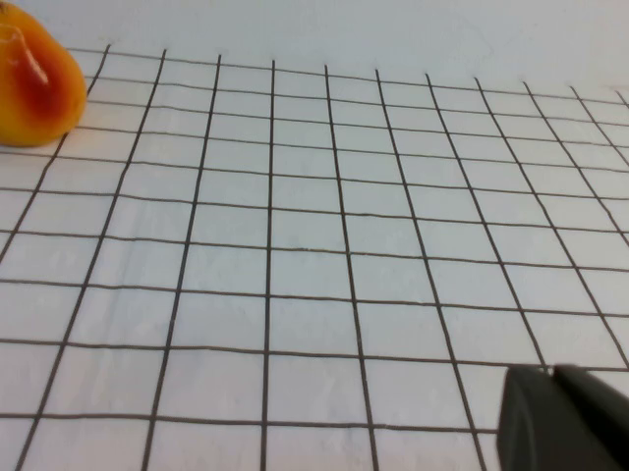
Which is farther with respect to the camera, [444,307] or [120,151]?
[120,151]

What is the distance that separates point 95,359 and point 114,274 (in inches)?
2.21

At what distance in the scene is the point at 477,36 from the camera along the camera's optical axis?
0.53 m

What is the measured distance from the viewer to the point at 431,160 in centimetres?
44.7

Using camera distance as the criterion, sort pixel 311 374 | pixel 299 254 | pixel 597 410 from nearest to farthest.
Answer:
pixel 597 410, pixel 311 374, pixel 299 254

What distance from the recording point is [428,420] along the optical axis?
284 millimetres

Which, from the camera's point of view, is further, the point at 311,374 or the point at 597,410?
the point at 311,374

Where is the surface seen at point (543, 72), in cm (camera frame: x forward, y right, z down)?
(55.7, 22.1, -15.9)

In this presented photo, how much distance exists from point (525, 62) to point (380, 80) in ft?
0.45

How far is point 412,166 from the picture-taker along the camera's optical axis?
1.440 feet

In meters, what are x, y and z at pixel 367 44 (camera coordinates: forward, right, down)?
(0.535, 0.054, -0.178)

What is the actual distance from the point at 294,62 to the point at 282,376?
333 millimetres

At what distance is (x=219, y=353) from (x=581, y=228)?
265 millimetres

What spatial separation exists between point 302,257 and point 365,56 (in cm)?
26.6

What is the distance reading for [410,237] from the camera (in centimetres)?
38.0

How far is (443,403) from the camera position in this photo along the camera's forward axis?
11.48 inches

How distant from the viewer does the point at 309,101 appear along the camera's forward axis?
488mm

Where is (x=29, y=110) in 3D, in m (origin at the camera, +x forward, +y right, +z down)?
(0.387, -0.179, -0.085)

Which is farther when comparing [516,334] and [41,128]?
[41,128]

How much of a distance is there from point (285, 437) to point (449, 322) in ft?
0.39

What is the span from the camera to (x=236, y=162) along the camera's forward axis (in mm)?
416

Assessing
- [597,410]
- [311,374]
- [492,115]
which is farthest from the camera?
[492,115]

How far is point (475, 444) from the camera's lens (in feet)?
0.92
